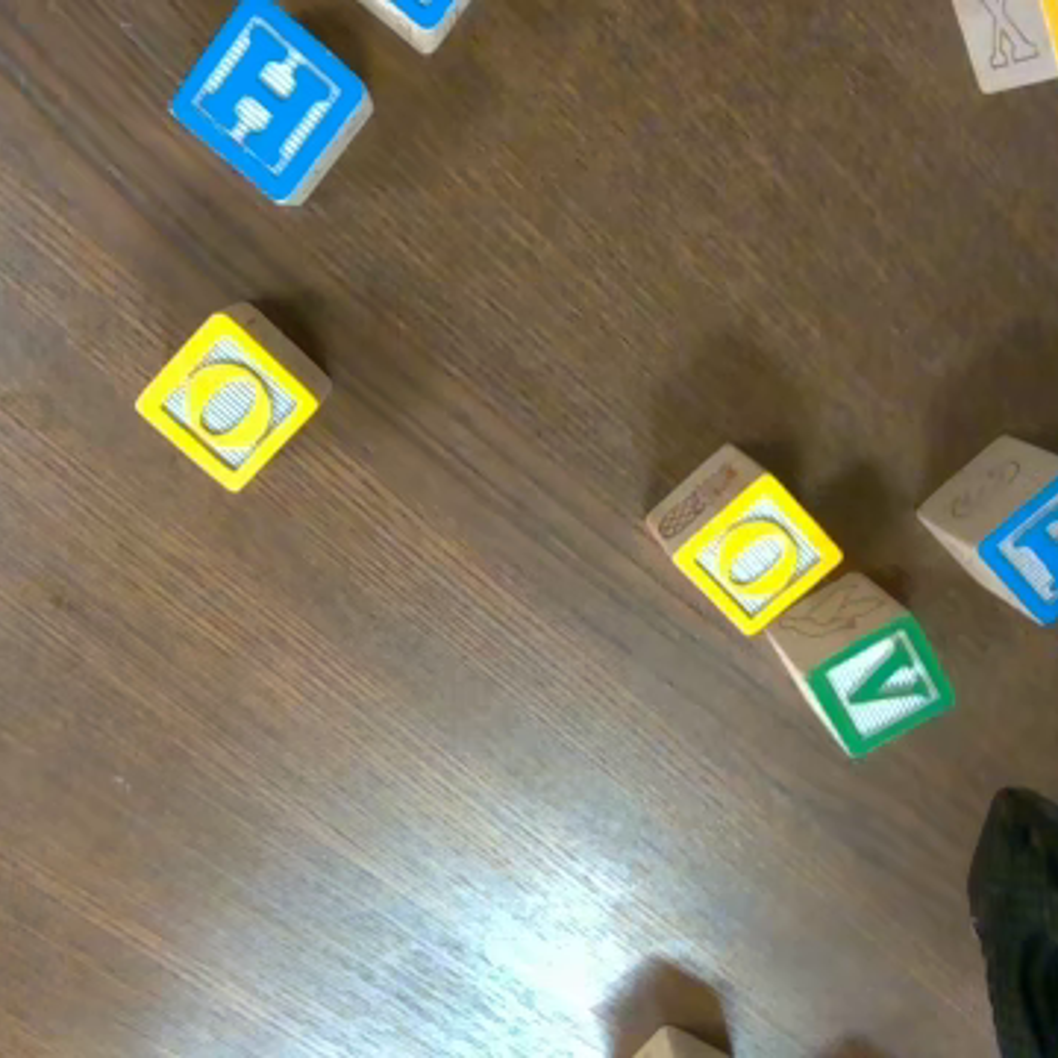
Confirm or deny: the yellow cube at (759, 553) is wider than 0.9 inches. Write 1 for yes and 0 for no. 1
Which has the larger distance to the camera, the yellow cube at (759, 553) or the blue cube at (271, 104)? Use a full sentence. Of the yellow cube at (759, 553) and the blue cube at (271, 104), the one with the larger depth is the yellow cube.
